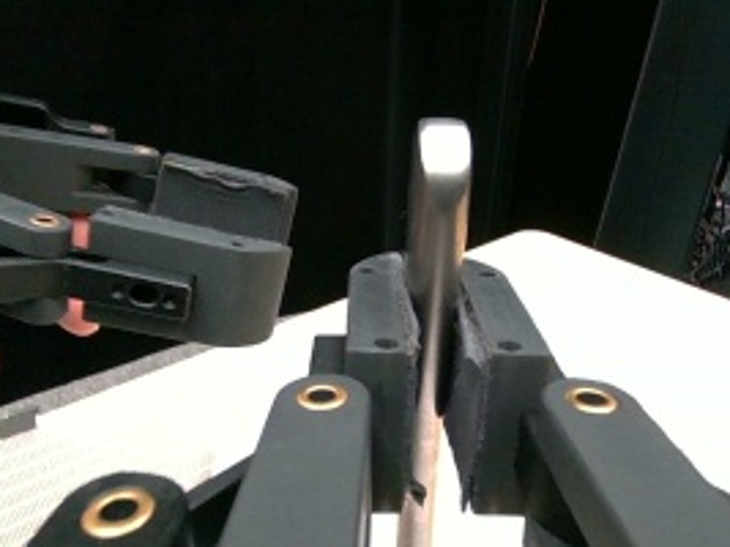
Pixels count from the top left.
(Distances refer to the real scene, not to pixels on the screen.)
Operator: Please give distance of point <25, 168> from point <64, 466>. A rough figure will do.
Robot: 24 cm
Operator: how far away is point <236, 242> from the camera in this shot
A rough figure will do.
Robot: 12 cm
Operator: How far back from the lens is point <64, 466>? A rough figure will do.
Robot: 34 cm
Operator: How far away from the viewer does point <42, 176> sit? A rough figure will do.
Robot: 16 cm
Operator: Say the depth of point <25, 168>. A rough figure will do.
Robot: 16 cm
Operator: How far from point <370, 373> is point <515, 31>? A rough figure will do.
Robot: 140 cm
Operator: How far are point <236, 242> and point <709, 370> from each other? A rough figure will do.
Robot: 41 cm
